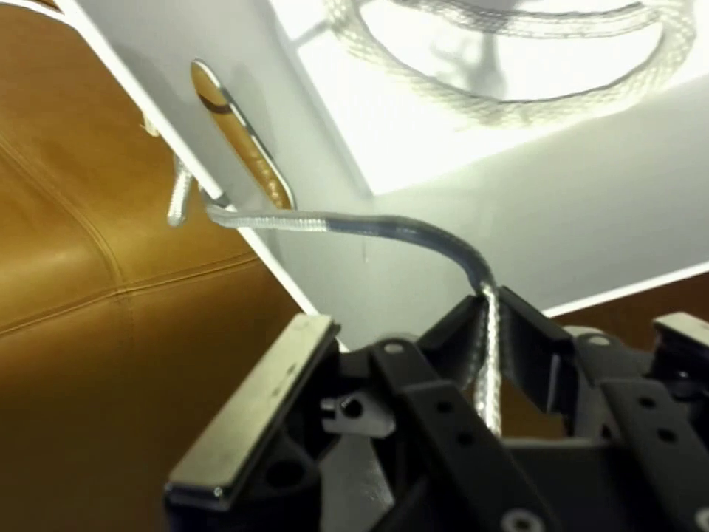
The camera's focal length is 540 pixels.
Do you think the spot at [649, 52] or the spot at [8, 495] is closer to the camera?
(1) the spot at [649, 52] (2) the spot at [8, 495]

1

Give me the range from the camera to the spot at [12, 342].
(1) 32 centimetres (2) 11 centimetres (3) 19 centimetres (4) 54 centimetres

4

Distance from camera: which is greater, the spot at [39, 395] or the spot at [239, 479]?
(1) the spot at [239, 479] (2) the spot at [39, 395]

2

